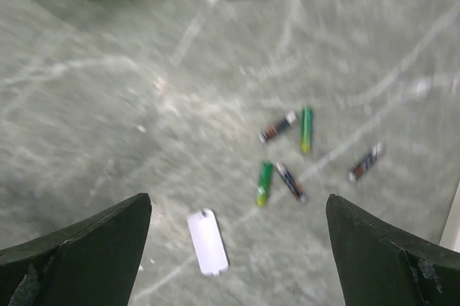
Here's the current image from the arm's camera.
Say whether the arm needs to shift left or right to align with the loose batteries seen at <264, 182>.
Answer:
Relative to my fingers, the loose batteries seen at <264, 182> is on my right.
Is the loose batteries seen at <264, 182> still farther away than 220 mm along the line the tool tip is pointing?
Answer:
nope
